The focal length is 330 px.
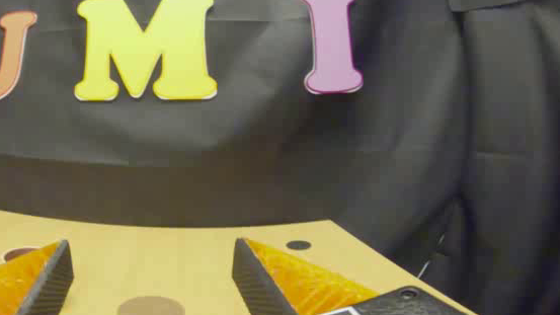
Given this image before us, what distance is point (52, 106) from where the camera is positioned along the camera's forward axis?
2.146 ft

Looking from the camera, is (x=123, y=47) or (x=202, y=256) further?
(x=123, y=47)

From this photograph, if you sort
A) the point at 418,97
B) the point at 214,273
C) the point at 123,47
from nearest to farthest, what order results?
the point at 214,273 → the point at 123,47 → the point at 418,97

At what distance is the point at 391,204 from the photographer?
0.85m

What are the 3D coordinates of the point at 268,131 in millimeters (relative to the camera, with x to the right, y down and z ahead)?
(-26, -69, 757)

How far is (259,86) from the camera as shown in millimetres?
740

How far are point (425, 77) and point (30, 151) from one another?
1.08 metres

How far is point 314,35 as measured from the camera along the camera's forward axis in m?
0.74

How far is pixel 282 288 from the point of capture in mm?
119

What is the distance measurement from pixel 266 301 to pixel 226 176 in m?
0.66

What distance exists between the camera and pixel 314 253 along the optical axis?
2.169 feet

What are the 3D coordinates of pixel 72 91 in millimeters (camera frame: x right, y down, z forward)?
(-507, -177, 667)

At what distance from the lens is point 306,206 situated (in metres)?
0.83

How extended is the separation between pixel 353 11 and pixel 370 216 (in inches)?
23.47

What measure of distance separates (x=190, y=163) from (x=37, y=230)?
412mm

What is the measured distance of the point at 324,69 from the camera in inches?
29.67

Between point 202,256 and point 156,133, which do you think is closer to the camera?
point 202,256

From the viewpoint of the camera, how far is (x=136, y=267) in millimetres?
530

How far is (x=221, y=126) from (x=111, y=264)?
0.42m

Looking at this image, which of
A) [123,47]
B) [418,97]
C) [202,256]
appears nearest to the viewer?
[202,256]

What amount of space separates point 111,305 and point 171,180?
397 millimetres

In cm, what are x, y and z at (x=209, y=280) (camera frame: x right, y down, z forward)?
(-10.3, 24.7, 52.9)

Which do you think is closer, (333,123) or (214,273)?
(214,273)
